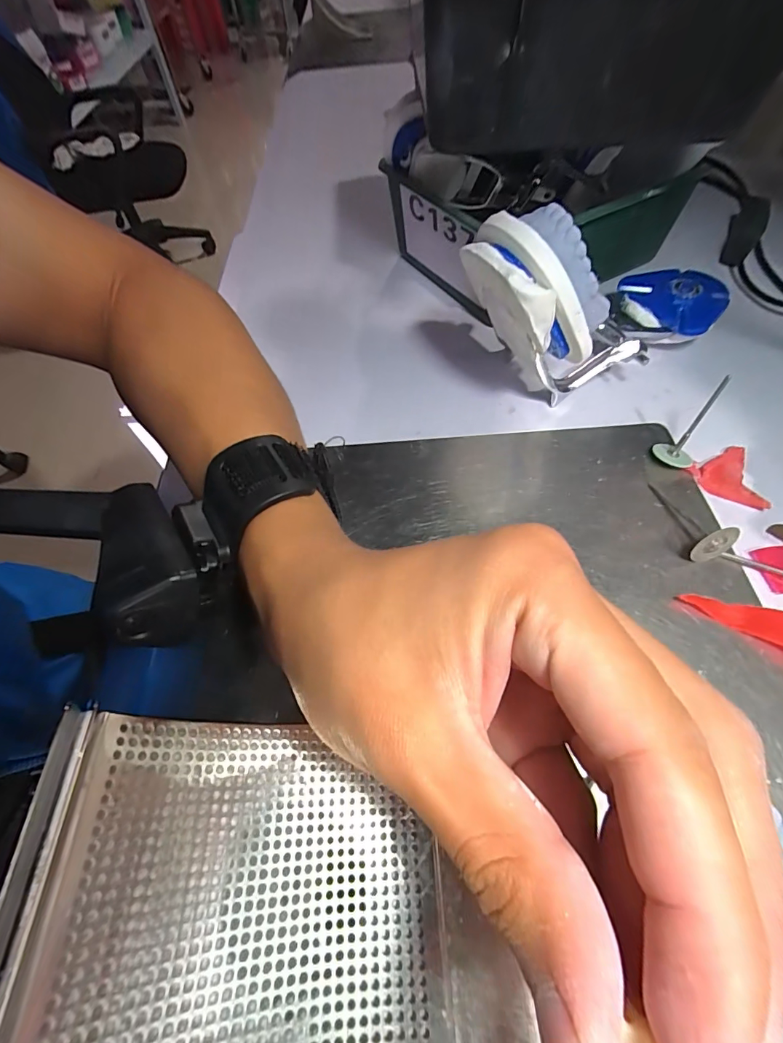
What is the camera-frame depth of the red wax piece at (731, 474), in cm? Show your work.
Opposite edges: (730, 447), (760, 511)
True span parallel to the image plane: about 3.7 cm
Span in pixels = sqrt((760 - 730)^2 + (511 - 447)^2) = 71 px
Focal length: about 430 px
Depth = focal length * true span / span in pixels = 430 * 3.7 / 71 = 22.4 cm
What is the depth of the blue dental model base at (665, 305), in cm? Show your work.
Opposite edges: (614, 296), (728, 306)
True span parallel to the image plane: about 7.3 cm
Span in pixels = sqrt((728 - 614)^2 + (306 - 296)^2) = 114 px
Depth = focal length * true span / span in pixels = 430 * 7.3 / 114 = 27.5 cm
